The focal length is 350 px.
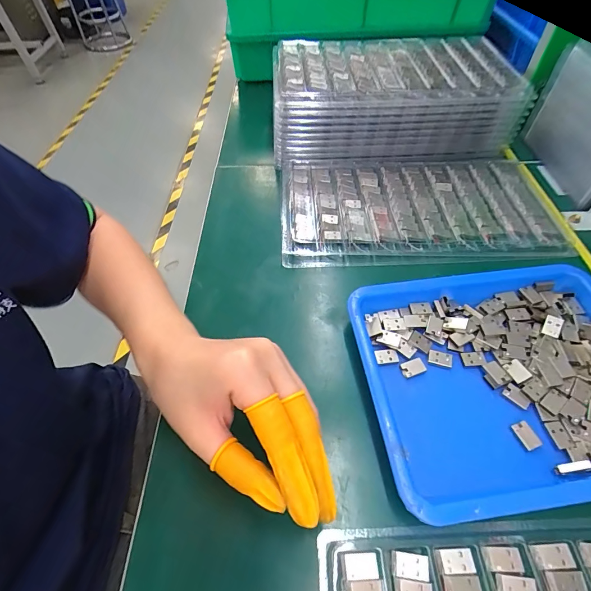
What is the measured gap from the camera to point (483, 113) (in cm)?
40.7

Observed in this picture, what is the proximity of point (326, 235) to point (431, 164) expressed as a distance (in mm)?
185

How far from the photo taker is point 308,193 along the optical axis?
404 millimetres

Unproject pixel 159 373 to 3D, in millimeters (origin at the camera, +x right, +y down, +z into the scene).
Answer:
(-83, 48, 212)

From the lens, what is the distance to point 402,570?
19.7 centimetres

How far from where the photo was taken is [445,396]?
0.862 feet

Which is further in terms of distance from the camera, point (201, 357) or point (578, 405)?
point (578, 405)

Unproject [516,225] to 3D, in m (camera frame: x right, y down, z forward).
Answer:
(0.235, -0.074, 0.368)

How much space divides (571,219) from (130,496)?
53.9cm

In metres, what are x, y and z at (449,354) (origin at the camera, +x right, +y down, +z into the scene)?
(0.124, 0.048, 0.279)

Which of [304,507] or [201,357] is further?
[201,357]

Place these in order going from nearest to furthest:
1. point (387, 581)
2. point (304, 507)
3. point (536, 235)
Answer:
1. point (304, 507)
2. point (387, 581)
3. point (536, 235)

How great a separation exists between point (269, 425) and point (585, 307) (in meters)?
0.295

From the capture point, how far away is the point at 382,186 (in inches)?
16.14

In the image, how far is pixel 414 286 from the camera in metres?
0.300

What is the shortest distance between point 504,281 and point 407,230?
106mm

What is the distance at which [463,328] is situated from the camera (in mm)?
285

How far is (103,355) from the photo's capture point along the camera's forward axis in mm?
513

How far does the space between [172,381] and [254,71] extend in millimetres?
571

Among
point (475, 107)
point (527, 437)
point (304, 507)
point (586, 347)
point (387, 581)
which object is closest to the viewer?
point (304, 507)

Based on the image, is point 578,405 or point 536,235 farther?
point 536,235

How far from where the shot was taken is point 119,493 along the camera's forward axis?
0.329 m

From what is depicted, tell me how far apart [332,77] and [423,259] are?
0.263 meters
